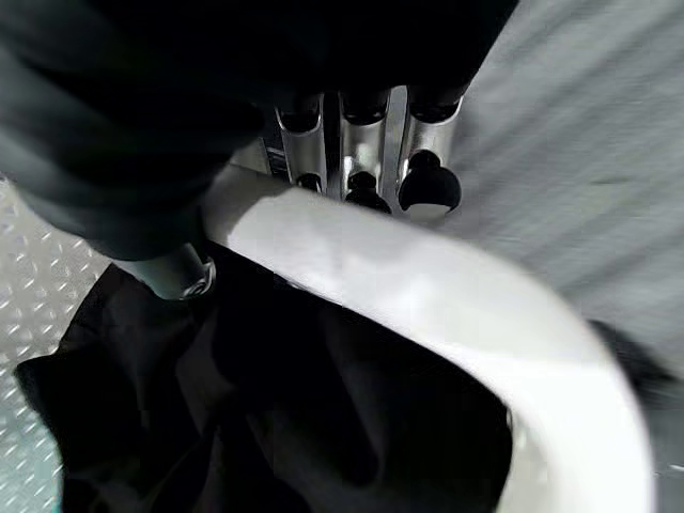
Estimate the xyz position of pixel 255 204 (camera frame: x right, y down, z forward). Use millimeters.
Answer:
(-17, -16, 80)

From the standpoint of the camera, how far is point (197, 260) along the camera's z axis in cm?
8.4

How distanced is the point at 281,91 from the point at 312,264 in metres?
0.035

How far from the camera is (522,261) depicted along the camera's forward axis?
0.595 meters

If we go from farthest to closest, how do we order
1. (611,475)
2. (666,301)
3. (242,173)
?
(666,301), (242,173), (611,475)

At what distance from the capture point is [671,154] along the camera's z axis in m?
0.497

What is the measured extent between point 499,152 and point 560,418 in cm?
69.1

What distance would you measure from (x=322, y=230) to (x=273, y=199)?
1.4 cm

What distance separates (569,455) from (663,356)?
594 mm

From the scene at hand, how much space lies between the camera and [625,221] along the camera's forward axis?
20.52 inches

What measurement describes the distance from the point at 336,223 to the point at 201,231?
0.033 metres

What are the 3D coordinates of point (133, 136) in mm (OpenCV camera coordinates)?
(-27, -19, 47)

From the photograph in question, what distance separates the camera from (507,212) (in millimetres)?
620

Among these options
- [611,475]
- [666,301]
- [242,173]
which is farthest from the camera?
[666,301]

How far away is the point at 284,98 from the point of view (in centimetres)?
6.3

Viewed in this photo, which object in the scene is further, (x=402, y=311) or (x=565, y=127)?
(x=565, y=127)

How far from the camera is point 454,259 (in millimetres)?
69

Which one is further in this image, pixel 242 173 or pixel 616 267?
pixel 616 267

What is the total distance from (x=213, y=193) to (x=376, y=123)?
6.2 cm

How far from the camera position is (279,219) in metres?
0.079

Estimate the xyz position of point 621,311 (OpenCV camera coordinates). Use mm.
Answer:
(446, 59, 510)

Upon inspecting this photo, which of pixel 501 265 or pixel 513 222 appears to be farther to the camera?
pixel 513 222

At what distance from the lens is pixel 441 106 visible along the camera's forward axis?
9.3cm
